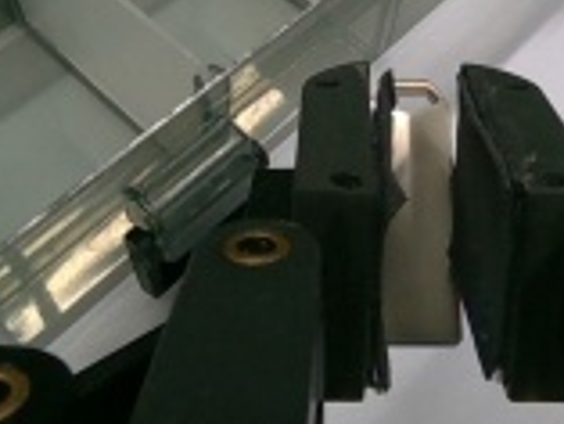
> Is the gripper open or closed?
The gripper is open, with a gap between its jaws.
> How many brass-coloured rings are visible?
There are two brass-coloured rings.
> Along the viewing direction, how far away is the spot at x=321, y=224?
7.7 cm
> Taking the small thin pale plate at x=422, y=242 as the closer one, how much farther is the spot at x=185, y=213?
3.4 cm
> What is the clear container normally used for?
Storing things
